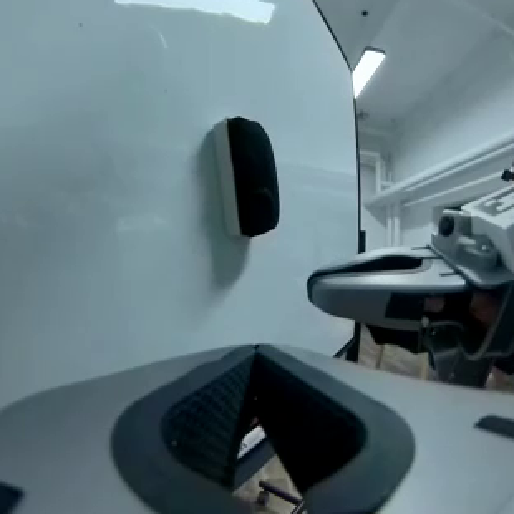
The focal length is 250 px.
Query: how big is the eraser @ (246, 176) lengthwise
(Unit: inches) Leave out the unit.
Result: 4.1
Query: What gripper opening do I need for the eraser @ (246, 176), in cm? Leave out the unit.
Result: 5.0
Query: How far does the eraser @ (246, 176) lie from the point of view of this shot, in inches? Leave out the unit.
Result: 8.0
